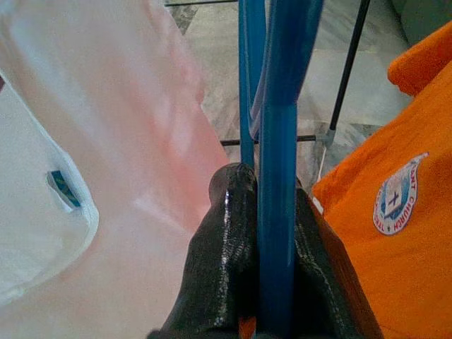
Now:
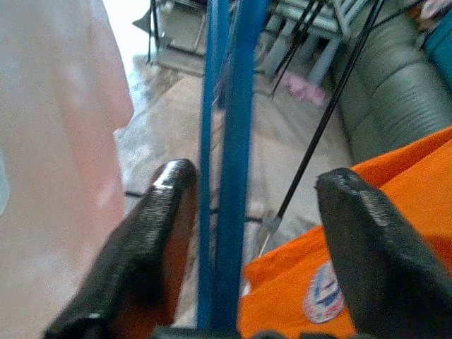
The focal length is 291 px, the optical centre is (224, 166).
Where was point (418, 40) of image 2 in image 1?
out of view
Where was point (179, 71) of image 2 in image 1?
[191, 5]
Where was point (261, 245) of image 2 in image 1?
[320, 160]
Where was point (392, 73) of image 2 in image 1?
out of view
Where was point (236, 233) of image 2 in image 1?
on the gripper
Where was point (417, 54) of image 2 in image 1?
out of view
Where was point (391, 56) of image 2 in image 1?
out of view
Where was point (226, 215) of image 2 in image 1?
on the gripper
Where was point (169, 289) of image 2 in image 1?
on the gripper
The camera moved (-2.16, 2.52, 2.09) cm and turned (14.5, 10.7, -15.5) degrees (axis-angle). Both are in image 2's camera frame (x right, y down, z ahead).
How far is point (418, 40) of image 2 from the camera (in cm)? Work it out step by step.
Match in image 1: out of view, so can't triangulate
Depth: about 91.1 cm
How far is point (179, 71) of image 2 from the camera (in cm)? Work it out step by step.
Match in image 1: (191, 5)
Lens distortion: small
With the camera's turn undone = (191, 5) rotated by (-14.5, -10.7, 15.5) degrees = (173, 78)
Disparity in y = 78 - 71 = 7 px, too small to triangulate
Depth: about 119.7 cm
